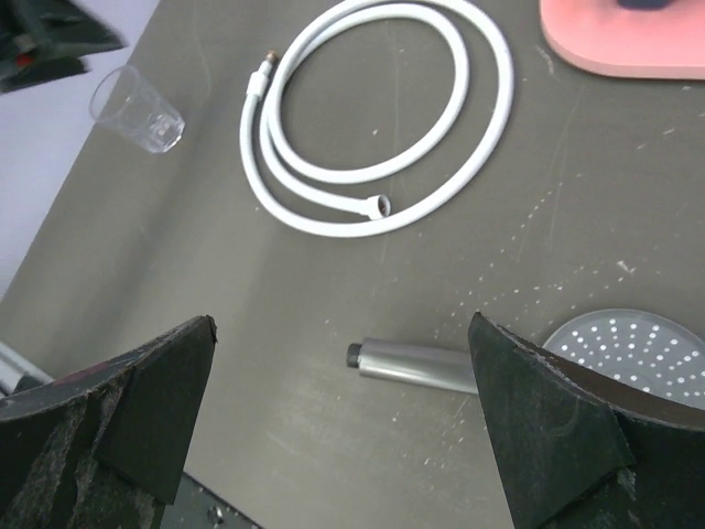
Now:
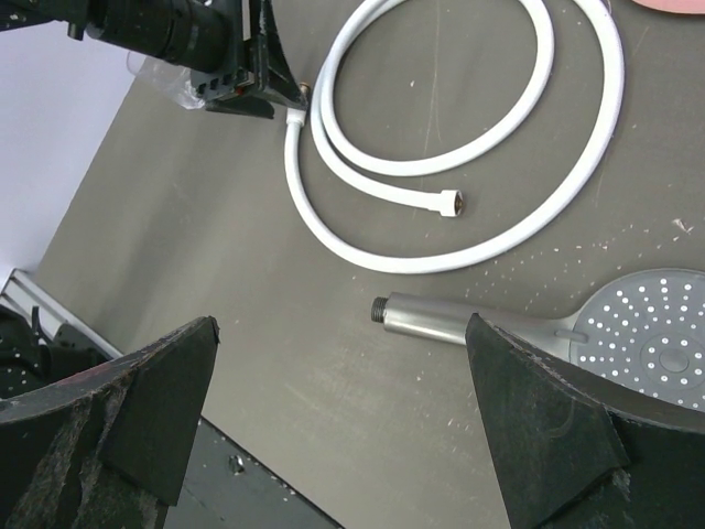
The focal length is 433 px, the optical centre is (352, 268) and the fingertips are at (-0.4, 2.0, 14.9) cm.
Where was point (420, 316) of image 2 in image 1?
[393, 361]
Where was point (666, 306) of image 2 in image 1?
[617, 345]
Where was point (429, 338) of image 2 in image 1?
[402, 381]
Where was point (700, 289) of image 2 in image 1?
[644, 328]
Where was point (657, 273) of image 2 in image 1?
[606, 314]
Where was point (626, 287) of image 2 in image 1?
[580, 327]
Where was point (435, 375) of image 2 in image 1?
[410, 415]
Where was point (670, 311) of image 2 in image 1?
[620, 349]
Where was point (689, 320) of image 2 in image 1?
[636, 356]
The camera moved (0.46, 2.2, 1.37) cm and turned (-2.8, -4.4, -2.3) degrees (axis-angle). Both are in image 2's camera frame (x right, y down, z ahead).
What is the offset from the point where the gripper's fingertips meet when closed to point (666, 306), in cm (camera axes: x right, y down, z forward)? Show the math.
Match in image 1: (617, 345)
Lens distortion: small
Without the rotation = (617, 345) rotated by (2.8, 4.4, 2.3) degrees = (659, 338)
Parallax in y = 338 − 306 = 32 px
Pixels from centre = 338 − 268 = 70 px
Depth = (focal length × move down − pixels from centre × move ahead) ÷ parallax = (433 × 2.2 − 70 × 1.37) ÷ 32 = (952.6 − 95.9) ÷ 32 = 856.7 ÷ 32 = 26.8 cm
Right of the camera ≈ 19.8 cm
Down from the camera ≈ 2.4 cm
From the fingertips = (right, down, depth) − fingertips = (19.8, 2.4, 26.8) − (-0.4, 2.0, 14.9) = (20.2, 0.4, 11.9) cm
Between the fingers? no
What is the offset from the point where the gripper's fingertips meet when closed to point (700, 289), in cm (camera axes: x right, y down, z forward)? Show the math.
Match in image 1: (644, 328)
Lens distortion: small
Without the rotation = (644, 328) rotated by (2.8, 4.4, 2.3) degrees = (691, 322)
Parallax in y = 322 − 289 = 33 px
Pixels from centre = 322 − 268 = 54 px
Depth = (focal length × move down − pixels from centre × move ahead) ÷ parallax = (433 × 2.2 − 54 × 1.37) ÷ 33 = (952.6 − 73.98) ÷ 33 = 878.62 ÷ 33 = 26.6 cm
Right of the camera ≈ 21.7 cm
Down from the camera ≈ 1.3 cm
From the fingertips = (right, down, depth) − fingertips = (21.7, 1.3, 26.6) − (-0.4, 2.0, 14.9) = (22.1, -0.7, 11.7) cm
Between the fingers? no
